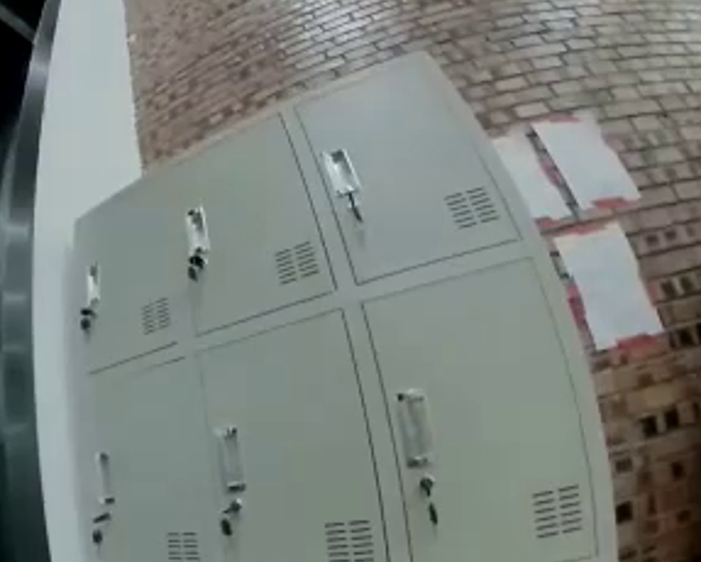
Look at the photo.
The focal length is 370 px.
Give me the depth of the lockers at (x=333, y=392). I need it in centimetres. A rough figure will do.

54 cm

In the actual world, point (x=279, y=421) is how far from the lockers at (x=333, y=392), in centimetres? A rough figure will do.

9 cm

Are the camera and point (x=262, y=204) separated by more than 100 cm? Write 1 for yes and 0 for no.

0

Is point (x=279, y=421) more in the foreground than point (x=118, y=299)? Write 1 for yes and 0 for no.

1

